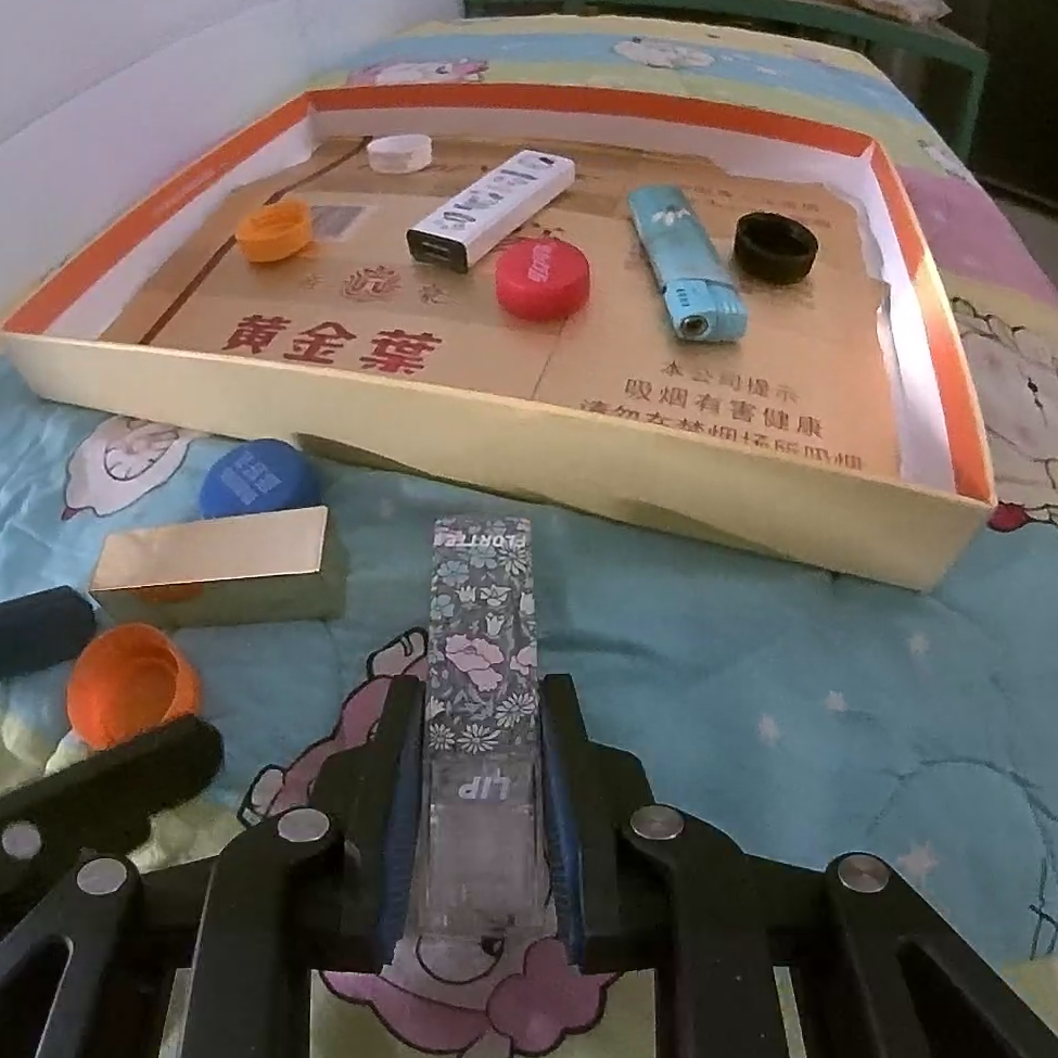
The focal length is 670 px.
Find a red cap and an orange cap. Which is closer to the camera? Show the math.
Red cap: pixel (543, 276), depth ~ 19.4 cm
Orange cap: pixel (132, 682), depth ~ 13.5 cm
Depths: 13.5 < 19.4
Closer: orange cap
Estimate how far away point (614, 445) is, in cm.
13.4
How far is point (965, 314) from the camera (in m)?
0.201
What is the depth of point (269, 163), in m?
0.300
